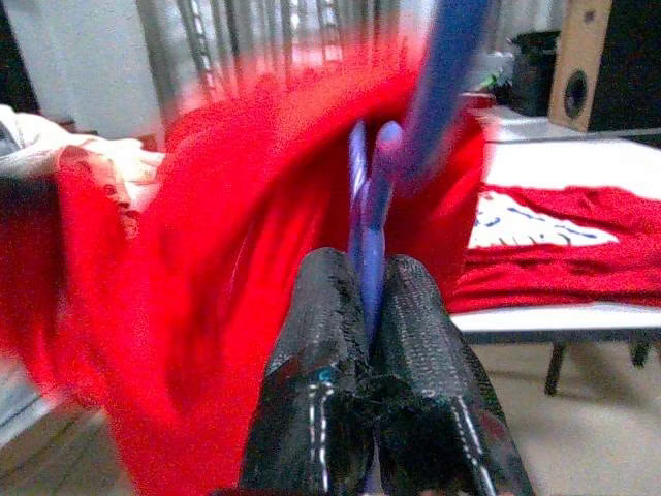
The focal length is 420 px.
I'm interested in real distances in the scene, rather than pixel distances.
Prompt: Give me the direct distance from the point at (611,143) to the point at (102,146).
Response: 957 mm.

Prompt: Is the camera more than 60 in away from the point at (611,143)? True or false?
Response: False.

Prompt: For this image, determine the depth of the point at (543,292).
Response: 336 mm.

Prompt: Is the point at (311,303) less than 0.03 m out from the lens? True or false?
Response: False.

